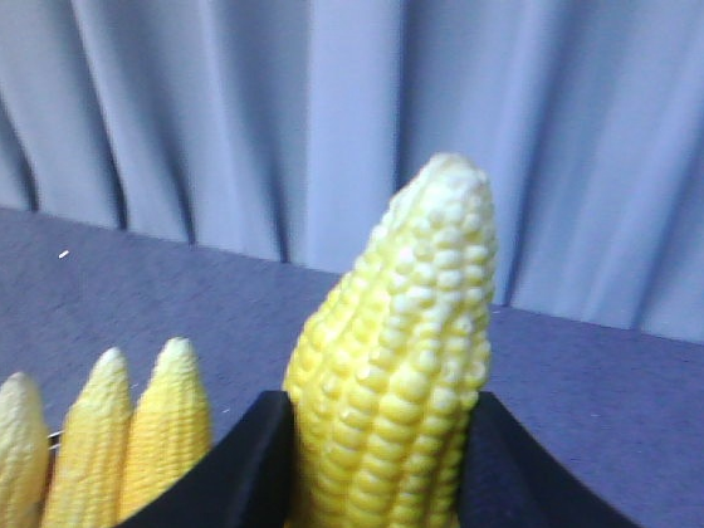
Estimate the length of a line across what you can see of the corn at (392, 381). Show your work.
True size ≈ 3.5 cm
Endpoints: (287, 373), (479, 388)
Size in pixels = √((479 - 287)² + (388 - 373)²) = 193 px
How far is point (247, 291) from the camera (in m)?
0.68
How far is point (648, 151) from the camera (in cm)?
50.9
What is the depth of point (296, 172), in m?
0.64
